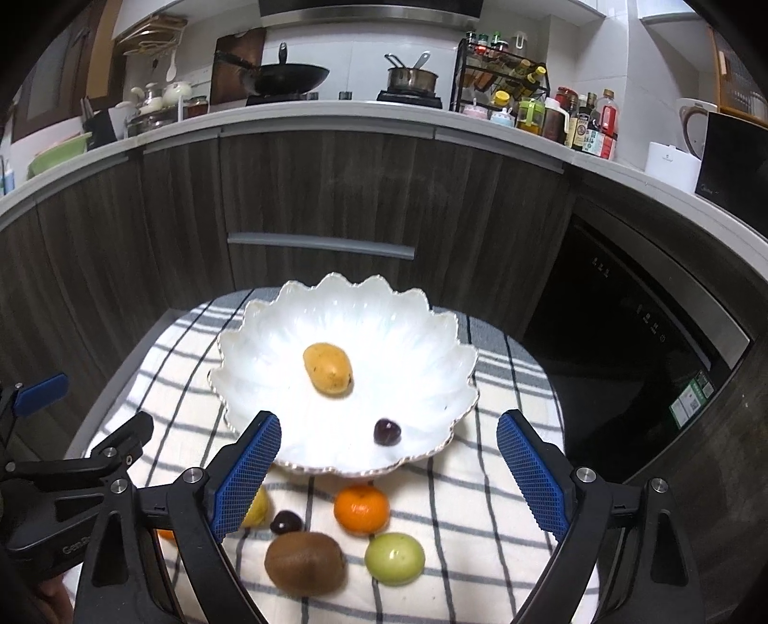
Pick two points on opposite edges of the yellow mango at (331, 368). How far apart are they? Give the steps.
True size ~ 4.9 cm
Edges: (308, 376), (350, 363)
Size in pixels = sqrt((350 - 308)**2 + (376 - 363)**2) = 44 px
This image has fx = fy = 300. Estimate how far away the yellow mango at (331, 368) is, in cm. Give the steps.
Distance = focal length * true size / size in pixels = 300 * 4.9 / 44 = 33.4 cm
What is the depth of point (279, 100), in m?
0.746
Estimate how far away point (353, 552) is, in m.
0.201
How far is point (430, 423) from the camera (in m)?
0.298
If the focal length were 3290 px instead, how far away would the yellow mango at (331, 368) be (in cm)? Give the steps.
Distance = focal length * true size / size in pixels = 3290 * 4.9 / 44 = 366.4 cm
